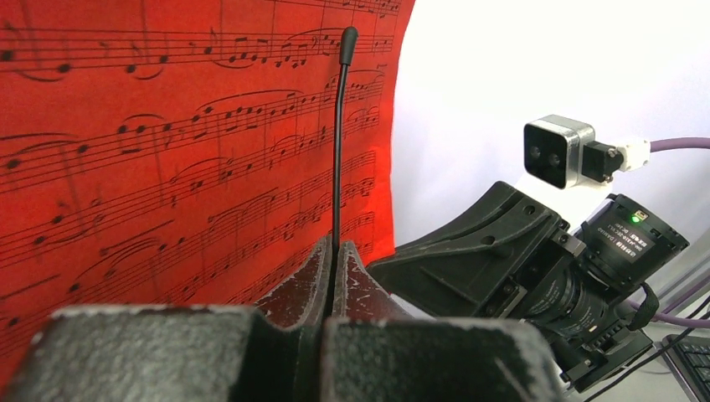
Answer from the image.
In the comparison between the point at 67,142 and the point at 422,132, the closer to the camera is the point at 67,142.
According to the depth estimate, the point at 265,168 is 12.2cm from the camera.
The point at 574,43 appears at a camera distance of 53.6cm.
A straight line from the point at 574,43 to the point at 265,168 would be 59.4cm long.
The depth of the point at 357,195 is 19.5cm.
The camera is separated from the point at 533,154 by 25.3cm.
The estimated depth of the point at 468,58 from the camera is 58.0cm.
